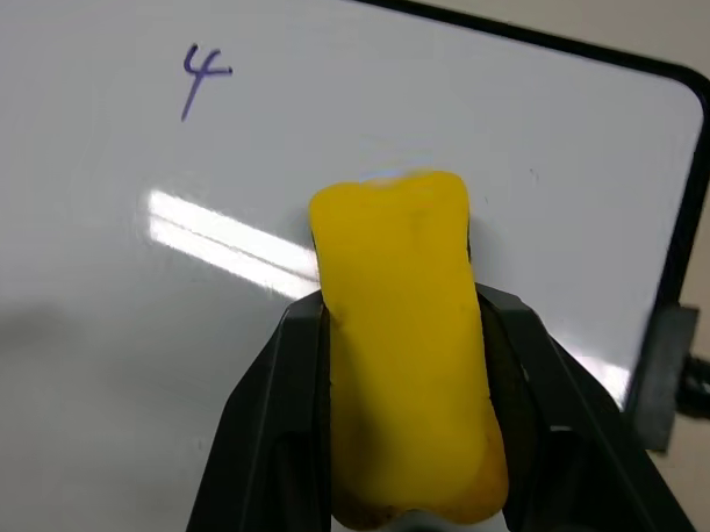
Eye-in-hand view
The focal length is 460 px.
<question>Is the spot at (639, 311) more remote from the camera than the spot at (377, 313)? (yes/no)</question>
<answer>Yes</answer>
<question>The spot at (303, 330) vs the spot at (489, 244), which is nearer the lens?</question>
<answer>The spot at (303, 330)</answer>
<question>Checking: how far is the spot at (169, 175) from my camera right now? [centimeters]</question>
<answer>14.2 cm</answer>
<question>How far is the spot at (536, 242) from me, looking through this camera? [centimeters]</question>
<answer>12.4 cm</answer>
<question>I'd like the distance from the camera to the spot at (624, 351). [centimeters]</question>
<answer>11.3 cm</answer>
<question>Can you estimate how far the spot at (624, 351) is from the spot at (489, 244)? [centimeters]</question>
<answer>4.2 cm</answer>
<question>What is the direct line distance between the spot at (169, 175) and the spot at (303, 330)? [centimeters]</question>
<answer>8.7 cm</answer>
